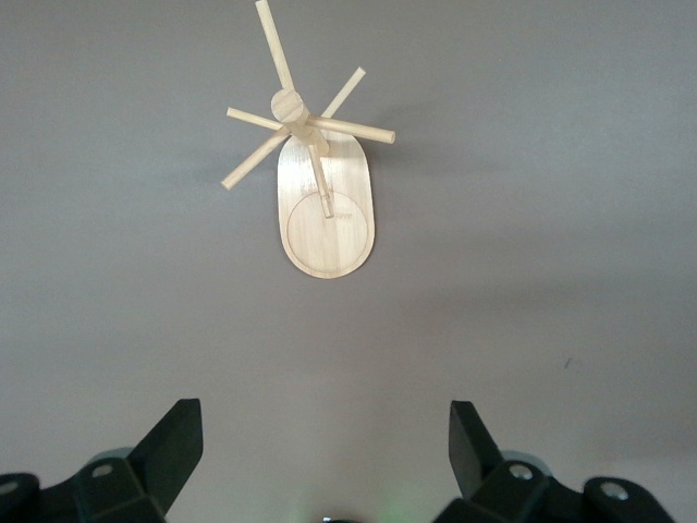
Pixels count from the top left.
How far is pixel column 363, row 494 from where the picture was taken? Approximately 69.9 centimeters
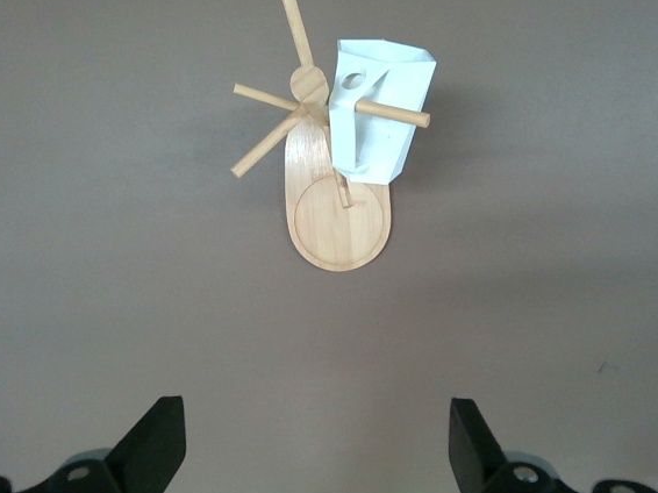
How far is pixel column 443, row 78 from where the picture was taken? Approximately 57.3 centimeters
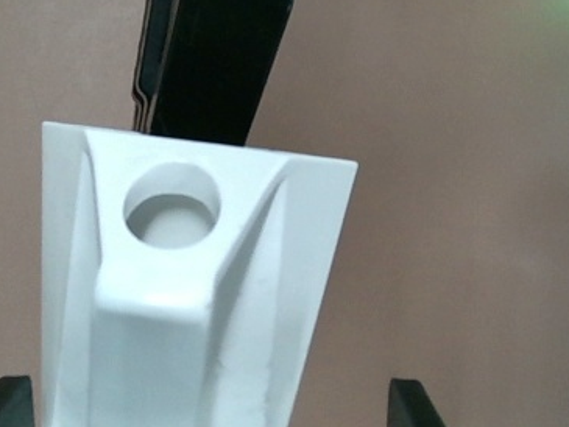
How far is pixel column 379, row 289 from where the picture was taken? Approximately 60.1 centimeters
